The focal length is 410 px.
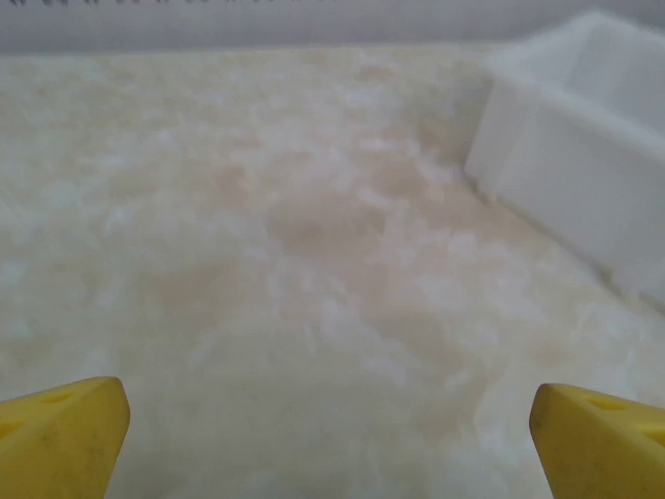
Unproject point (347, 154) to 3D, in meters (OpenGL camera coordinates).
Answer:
(0.015, 0.069, -0.288)

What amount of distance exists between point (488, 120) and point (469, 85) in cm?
14.0

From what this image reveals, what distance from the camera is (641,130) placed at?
0.18 metres

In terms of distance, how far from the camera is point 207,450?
164mm

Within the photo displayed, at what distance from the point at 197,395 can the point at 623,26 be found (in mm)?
325

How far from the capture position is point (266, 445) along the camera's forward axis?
166 millimetres

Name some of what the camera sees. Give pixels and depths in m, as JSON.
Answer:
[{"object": "bin", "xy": [561, 156], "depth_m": 0.211}]

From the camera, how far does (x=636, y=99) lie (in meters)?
0.26

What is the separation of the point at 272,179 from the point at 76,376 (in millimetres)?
156

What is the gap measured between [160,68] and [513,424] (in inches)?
14.85

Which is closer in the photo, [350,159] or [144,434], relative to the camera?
[144,434]

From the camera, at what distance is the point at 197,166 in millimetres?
275

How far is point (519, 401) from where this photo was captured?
180 millimetres

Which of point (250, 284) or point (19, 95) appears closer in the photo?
point (250, 284)

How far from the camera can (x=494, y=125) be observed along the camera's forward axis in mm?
235

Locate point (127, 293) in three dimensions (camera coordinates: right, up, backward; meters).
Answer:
(-0.102, -0.021, -0.210)

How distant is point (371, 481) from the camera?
15.8cm
